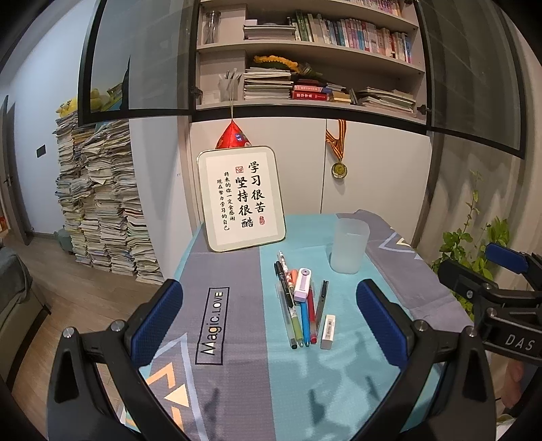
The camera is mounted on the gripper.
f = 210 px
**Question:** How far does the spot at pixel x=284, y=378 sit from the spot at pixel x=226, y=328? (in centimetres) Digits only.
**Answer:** 11.9

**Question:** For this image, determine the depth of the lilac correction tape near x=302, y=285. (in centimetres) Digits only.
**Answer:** 34.5

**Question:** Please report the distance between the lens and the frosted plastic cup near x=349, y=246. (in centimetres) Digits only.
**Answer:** 37.7

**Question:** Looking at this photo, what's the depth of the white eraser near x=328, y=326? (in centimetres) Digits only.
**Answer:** 27.7

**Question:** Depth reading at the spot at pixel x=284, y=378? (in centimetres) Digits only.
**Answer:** 21.1

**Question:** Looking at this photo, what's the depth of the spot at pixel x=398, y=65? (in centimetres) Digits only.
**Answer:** 60.2

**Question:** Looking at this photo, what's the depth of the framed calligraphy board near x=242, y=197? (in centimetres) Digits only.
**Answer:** 48.6

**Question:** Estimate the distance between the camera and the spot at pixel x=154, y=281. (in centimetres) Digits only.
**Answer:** 104.1

